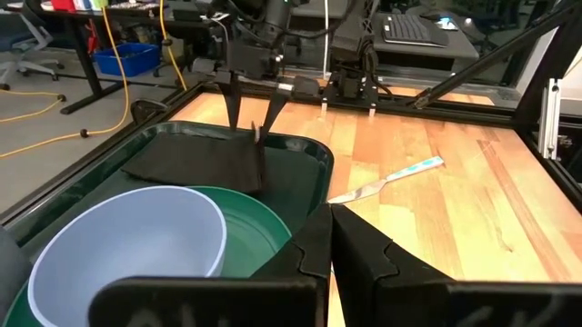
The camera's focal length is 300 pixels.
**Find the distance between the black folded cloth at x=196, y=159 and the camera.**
49.6 cm

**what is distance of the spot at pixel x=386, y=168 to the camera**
49.7 cm

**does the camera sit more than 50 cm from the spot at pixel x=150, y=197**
No

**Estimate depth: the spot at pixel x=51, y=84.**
294.5 cm

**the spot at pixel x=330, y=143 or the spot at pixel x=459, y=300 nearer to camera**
The spot at pixel x=459, y=300

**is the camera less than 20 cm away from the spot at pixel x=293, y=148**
No

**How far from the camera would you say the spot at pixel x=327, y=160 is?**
47.4 cm

